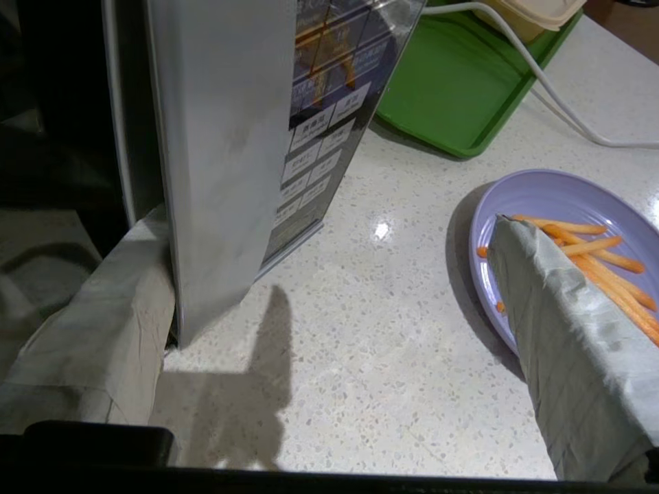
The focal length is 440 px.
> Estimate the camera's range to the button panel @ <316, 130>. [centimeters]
16.6
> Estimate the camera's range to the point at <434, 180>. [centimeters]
37.2
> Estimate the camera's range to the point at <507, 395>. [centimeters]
29.7
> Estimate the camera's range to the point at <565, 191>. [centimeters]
38.0
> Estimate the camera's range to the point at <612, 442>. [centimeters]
7.6
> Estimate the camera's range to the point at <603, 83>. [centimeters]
49.8
